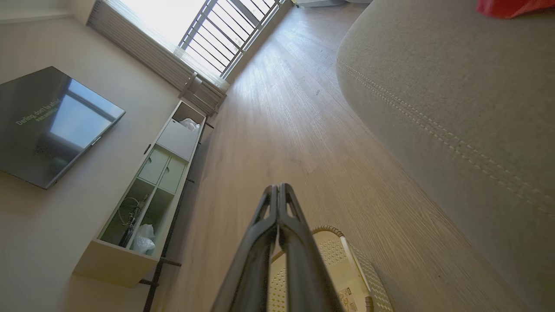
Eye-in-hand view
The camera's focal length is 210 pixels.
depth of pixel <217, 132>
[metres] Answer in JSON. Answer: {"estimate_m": 2.426}
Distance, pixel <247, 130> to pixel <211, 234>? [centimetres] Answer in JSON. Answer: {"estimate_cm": 79.8}
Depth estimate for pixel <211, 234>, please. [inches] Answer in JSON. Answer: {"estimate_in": 48.7}
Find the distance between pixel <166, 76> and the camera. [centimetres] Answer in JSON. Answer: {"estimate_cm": 301.2}
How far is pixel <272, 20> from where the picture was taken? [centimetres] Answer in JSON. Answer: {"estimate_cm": 293.0}
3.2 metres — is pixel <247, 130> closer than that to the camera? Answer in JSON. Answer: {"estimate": true}
